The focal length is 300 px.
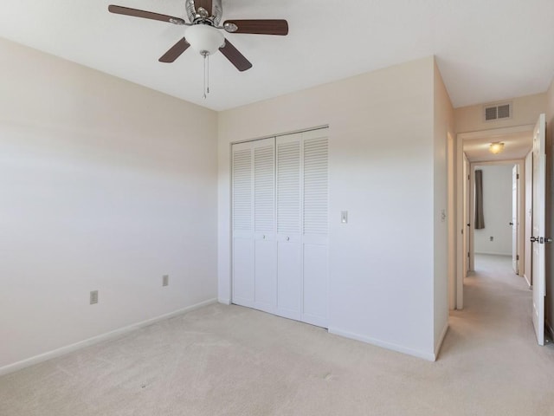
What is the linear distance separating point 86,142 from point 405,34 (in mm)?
2750

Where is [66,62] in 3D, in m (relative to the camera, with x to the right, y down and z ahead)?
(-1.79, -1.23, 2.58)

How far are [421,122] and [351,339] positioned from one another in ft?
6.63

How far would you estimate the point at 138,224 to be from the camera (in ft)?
10.1

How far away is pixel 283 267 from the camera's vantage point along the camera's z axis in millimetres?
3434

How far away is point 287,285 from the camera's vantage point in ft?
11.1

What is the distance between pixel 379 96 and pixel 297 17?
1092 mm

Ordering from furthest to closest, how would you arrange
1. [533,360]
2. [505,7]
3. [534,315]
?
[534,315]
[533,360]
[505,7]

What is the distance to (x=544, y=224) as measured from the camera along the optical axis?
271 centimetres

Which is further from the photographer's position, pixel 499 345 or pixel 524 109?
pixel 524 109

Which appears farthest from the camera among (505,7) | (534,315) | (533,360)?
(534,315)

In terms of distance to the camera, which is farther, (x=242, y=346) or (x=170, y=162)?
(x=170, y=162)

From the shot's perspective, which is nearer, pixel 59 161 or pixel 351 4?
pixel 351 4

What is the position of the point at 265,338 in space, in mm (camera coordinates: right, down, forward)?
(-110, 1228, 2859)

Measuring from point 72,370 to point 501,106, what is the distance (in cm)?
488

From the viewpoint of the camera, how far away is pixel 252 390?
205 cm

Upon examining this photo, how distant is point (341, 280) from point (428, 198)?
3.53 feet

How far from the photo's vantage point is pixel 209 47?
68.9 inches

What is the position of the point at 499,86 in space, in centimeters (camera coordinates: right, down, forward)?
(224, -122, 304)

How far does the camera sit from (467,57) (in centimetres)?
247

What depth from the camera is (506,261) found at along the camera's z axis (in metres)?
6.97

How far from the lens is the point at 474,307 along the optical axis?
3.82m

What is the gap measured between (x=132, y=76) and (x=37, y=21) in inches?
35.2
